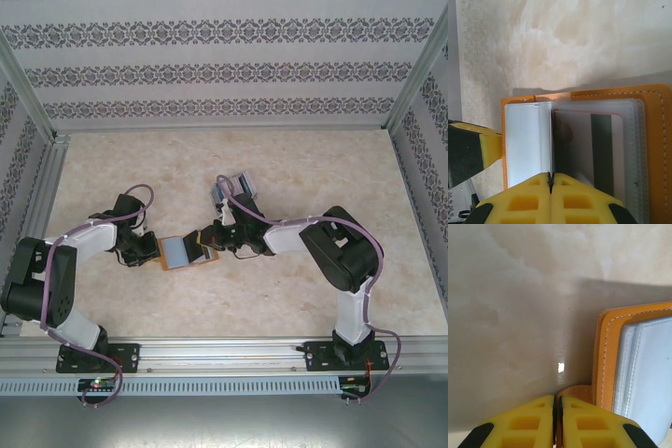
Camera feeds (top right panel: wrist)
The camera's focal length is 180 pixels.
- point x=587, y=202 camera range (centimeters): 7.0
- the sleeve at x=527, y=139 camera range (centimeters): 14.2
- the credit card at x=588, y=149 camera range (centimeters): 9.8
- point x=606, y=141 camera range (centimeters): 8.7
